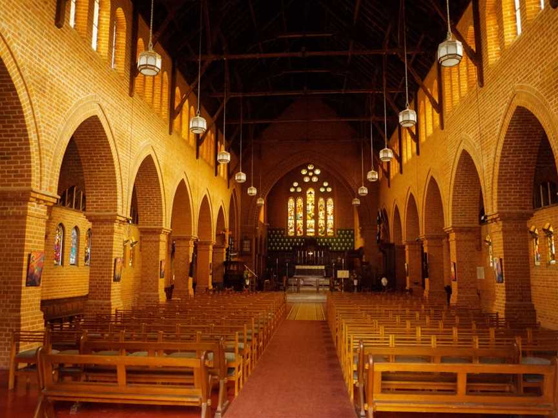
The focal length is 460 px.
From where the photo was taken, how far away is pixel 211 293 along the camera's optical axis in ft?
59.4

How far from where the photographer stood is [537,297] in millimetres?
13602

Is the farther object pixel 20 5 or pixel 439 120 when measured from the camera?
pixel 439 120

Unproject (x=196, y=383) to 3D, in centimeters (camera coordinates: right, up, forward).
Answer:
(-79, -167, 443)

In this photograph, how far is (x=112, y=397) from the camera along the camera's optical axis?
4.45m

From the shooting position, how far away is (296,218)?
35438mm

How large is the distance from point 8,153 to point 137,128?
5151mm

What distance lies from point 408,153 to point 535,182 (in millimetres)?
7590

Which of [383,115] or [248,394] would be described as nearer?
[248,394]

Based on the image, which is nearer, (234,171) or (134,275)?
(134,275)

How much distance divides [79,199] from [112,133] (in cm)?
548

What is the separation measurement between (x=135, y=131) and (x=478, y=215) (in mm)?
10471

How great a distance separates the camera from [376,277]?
27.6 meters

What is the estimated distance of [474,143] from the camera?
40.8 ft

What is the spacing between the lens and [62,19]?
8.84 metres

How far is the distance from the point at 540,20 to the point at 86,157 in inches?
406

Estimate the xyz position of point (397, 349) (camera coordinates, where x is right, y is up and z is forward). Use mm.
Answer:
(1277, -1513, 4992)

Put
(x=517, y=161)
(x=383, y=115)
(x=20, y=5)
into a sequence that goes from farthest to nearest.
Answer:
(x=383, y=115), (x=517, y=161), (x=20, y=5)

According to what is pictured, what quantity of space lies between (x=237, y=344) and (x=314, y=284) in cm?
2471

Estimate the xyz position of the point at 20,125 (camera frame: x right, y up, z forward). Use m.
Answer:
(-4.41, 1.43, 7.90)

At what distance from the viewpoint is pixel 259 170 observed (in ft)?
95.5

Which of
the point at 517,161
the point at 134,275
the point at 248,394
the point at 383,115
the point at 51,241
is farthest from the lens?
the point at 383,115

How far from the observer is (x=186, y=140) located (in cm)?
1817
